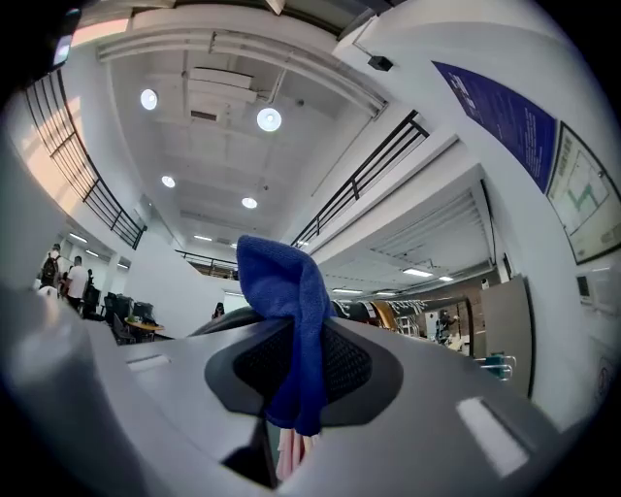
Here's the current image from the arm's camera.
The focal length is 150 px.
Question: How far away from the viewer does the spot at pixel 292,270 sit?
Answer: approximately 10 cm

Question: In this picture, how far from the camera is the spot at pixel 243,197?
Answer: approximately 470 cm

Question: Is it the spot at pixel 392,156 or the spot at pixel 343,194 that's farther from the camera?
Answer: the spot at pixel 343,194

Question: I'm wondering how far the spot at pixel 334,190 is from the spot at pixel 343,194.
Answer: approximately 59 cm

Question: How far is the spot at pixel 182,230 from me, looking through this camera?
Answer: approximately 592 cm

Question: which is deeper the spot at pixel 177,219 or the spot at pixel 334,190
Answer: the spot at pixel 177,219

